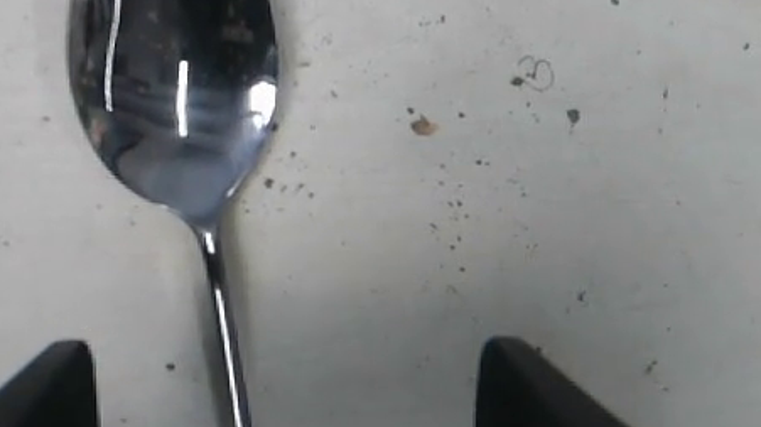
Q: In the eye-in-hand camera, how far vertically is the spoon from the gripper's approach line? A rough figure will do.
A: Up: 2 inches
Q: Tell me whether the spoon sits left of the fingers.
A: Yes
Q: Is the spoon beyond where the jaws end up after a 3 inches advance along their pointing direction?
A: No
